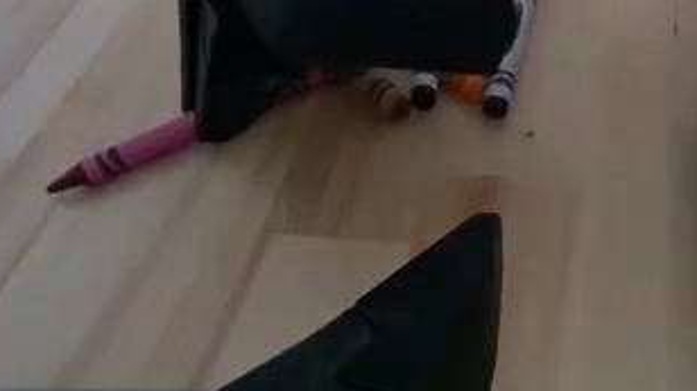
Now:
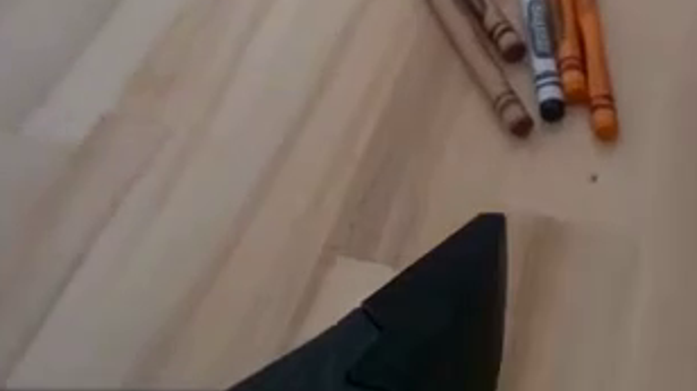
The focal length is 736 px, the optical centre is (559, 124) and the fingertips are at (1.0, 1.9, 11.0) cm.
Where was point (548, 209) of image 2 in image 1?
[485, 168]
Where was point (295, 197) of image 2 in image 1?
[233, 188]
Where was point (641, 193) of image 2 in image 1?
[579, 143]
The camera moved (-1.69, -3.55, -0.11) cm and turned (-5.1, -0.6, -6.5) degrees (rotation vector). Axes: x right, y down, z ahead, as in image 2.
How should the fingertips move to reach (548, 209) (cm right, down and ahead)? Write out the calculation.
Same point in image 1: (485, 168)
Lens distortion: small
With the camera's turn undone = (485, 168) rotated by (5.1, 0.6, 6.5) degrees = (492, 94)
Disparity in y = 94 - 209 = -115 px
Pixels from centre = 94 - 124 = -30 px
Depth = (focal length · move down - pixels from centre · move ahead) / disparity = (736 · (-3.55) - (-30) · (-0.11)) / (-115) = (-2612.8 - 3.3) / (-115) = -2616.1 / (-115) = 22.7 cm
Right of the camera = (x - centre x) · depth / focal length = (548 - 559) · 22.7 / 736 = -0.3 cm
Down from the camera = (y - centre y) · depth / focal length = (209 - 124) · 22.7 / 736 = 2.6 cm
From the fingertips = (right, down, depth) - fingertips = (-0.3, 2.6, 22.7) - (1.0, 1.9, 11.0) = (-1.3, 0.7, 11.7) cm
Between the fingers? no
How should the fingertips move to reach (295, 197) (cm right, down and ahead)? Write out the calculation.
Same point in image 1: (233, 188)
Lens distortion: small
With the camera's turn undone = (233, 188) rotated by (5.1, 0.6, 6.5) degrees = (241, 86)
Disparity in y = 86 - 197 = -111 px
Pixels from centre = 86 - 124 = -38 px
Depth = (focal length · move down - pixels from centre · move ahead) / disparity = (736 · (-3.55) - (-38) · (-0.11)) / (-111) = (-2612.8 - 4.18) / (-111) = -2616.98 / (-111) = 23.6 cm
Right of the camera = (x - centre x) · depth / focal length = (295 - 559) · 23.6 / 736 = -8.5 cm
Down from the camera = (y - centre y) · depth / focal length = (197 - 124) · 23.6 / 736 = 2.3 cm
From the fingertips = (right, down, depth) - fingertips = (-8.5, 2.3, 23.6) - (1.0, 1.9, 11.0) = (-9.5, 0.4, 12.6) cm
Between the fingers? no
